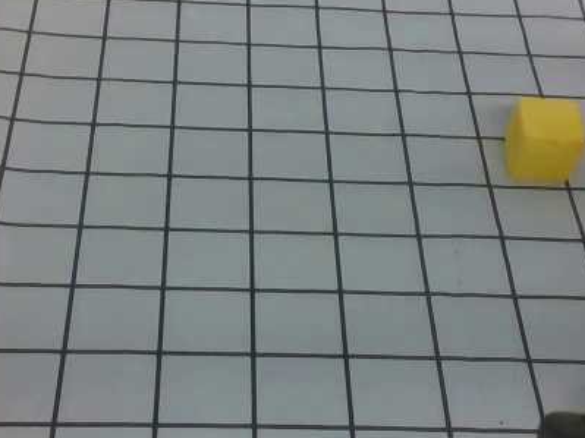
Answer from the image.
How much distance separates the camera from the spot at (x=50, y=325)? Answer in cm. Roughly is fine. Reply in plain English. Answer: Looks like 49 cm.
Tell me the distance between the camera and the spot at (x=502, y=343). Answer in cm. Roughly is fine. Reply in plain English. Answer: Maybe 51 cm.
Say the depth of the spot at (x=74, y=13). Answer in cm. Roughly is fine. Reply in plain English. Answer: It's about 67 cm away.
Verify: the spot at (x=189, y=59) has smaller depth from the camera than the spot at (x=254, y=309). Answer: No.
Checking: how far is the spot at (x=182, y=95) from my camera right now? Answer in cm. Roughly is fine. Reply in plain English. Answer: Close to 62 cm.
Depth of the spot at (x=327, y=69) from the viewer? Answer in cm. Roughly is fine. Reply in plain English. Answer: It's about 65 cm away.
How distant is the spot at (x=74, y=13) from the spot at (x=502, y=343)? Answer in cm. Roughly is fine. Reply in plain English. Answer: Just about 39 cm.
